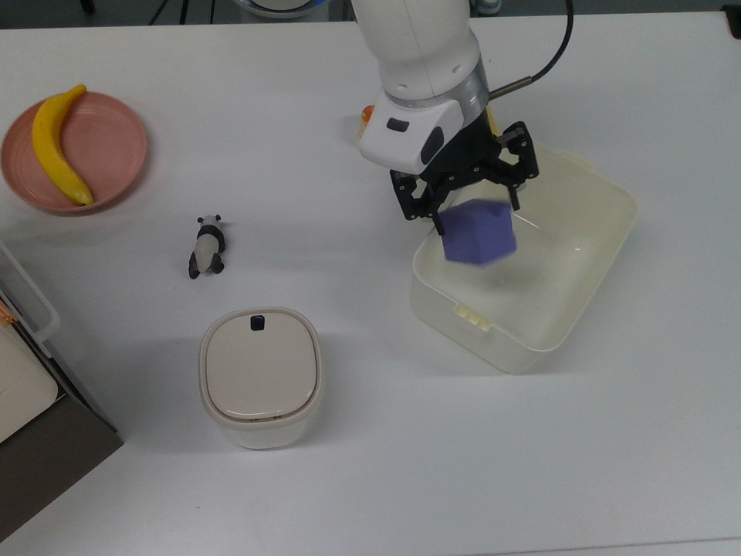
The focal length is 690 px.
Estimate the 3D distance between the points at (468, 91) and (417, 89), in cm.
4.6
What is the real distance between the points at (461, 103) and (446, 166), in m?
0.078
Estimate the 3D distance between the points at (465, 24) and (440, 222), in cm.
24.9
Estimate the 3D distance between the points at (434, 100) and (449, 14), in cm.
7.5
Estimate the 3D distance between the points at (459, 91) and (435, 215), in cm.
18.4
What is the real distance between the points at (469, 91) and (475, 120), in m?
0.043
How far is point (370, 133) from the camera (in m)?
0.601
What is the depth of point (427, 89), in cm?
56.7
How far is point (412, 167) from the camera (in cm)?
58.3
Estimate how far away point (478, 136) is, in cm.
63.0
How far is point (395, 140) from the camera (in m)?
0.584
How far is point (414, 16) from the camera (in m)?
0.512
